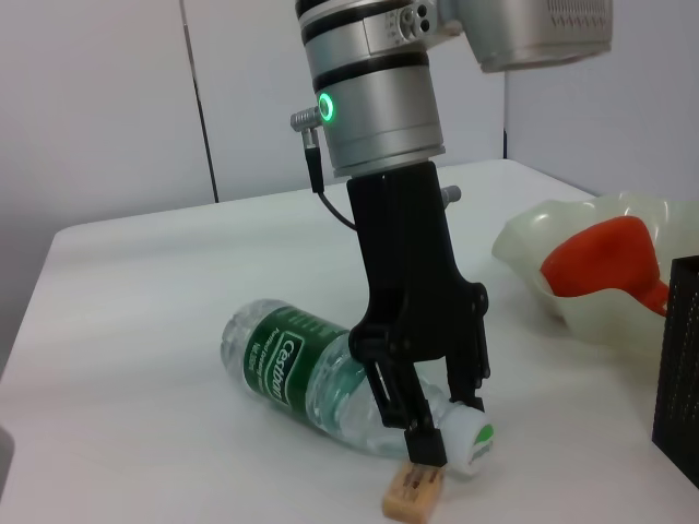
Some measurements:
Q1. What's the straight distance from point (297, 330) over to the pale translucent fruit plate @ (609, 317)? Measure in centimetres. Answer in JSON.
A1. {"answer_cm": 20.2}

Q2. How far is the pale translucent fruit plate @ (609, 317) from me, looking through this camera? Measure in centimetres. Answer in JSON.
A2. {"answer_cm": 43.0}

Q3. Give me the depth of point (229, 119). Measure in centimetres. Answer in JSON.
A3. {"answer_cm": 83.9}

